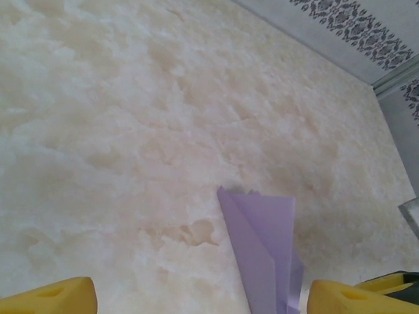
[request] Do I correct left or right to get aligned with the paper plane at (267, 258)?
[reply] Right
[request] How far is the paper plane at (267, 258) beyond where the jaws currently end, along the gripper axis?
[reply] Approximately 152 millimeters
